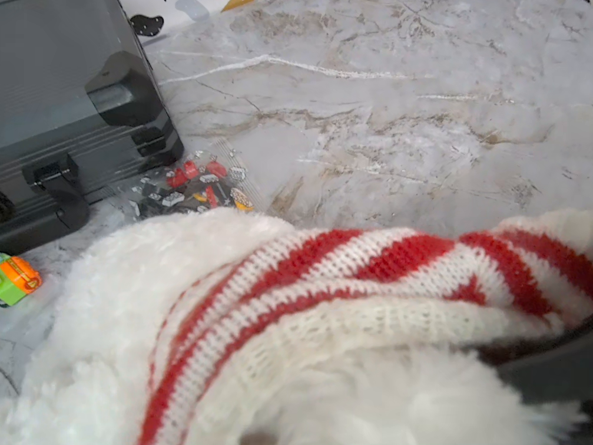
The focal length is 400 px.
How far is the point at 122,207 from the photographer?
1.400 ft

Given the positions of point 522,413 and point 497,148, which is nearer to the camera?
point 522,413

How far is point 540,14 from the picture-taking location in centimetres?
51.5

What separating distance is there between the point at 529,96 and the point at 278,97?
0.950 ft

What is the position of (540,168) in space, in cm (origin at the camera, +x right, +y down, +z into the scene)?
(24.9, -5.1, 37.8)

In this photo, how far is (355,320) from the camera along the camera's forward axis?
73 mm

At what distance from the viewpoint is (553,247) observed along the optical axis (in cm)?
9.3

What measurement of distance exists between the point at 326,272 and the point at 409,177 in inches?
13.05

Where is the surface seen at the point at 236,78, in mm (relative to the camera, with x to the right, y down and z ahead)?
(-68, -161, 521)

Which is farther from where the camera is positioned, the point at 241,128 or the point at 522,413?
the point at 241,128

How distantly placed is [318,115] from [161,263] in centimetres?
35.4

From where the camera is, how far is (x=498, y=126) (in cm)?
41.7

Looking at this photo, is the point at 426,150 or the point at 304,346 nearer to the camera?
the point at 304,346

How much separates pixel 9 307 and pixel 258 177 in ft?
0.797

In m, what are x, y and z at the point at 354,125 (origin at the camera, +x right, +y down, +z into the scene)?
(0.067, -0.098, 0.449)

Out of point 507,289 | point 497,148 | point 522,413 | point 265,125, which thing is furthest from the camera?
point 265,125

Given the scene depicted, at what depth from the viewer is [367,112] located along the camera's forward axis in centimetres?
45.7

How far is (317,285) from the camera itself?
83mm

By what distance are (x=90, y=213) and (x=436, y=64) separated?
1.357ft

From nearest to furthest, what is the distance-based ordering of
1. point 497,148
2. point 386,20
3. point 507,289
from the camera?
point 507,289, point 497,148, point 386,20

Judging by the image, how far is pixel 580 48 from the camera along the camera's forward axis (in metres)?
0.469

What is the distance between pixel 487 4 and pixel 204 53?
385 millimetres

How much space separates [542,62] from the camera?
1.523ft
